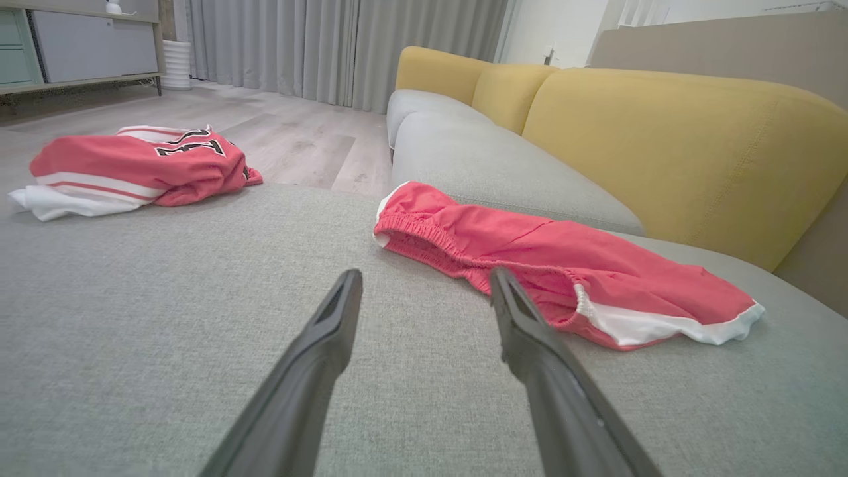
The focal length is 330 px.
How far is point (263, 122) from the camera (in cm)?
222.3
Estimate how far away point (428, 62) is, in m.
2.624
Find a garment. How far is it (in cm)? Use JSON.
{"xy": [613, 293], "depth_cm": 25.7}
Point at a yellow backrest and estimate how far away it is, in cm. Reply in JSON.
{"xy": [717, 151], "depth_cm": 65.6}
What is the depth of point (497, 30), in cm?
327.6
